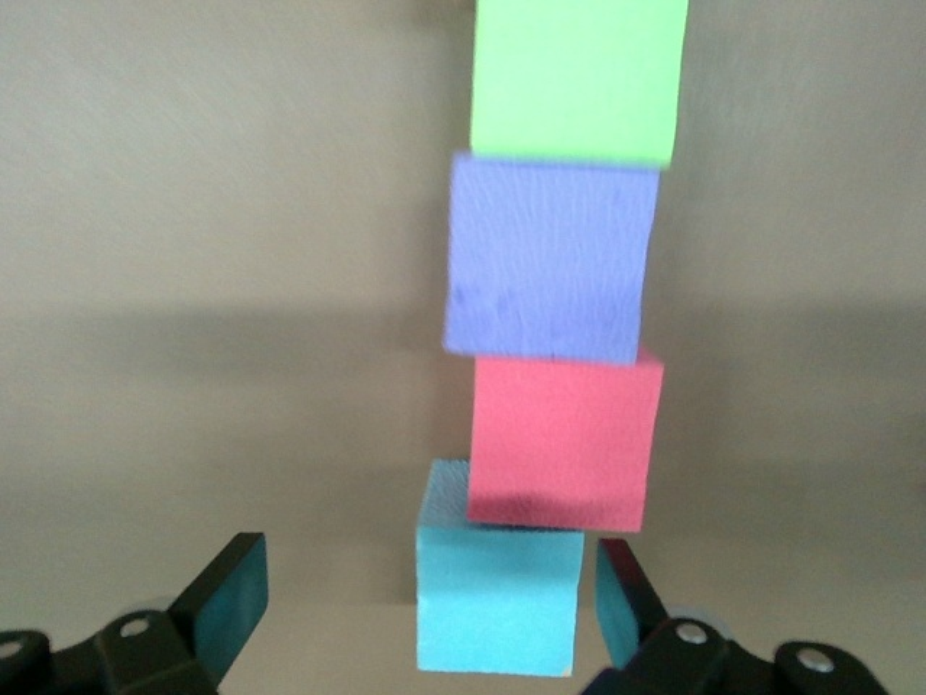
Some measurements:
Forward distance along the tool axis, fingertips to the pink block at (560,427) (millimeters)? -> 17 millimeters or so.
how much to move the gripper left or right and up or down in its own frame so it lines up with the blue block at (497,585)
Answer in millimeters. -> In the gripper's frame, pointing the fingers straight at the blue block at (497,585) calls for a shift of 21 millimeters to the right and 23 millimeters down.
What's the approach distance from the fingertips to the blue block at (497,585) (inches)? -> It's 1.3 inches.
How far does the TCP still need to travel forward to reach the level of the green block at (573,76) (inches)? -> I'd say 0.3 inches.
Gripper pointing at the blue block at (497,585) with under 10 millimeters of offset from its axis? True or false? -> false
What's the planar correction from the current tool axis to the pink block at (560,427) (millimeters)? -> In the tool frame, pointing the fingers straight at the pink block at (560,427) calls for a shift of 40 millimeters to the right and 37 millimeters up.
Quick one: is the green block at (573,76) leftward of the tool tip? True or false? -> false
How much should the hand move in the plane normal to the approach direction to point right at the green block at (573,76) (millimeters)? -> Shift 41 millimeters to the right and 141 millimeters up.
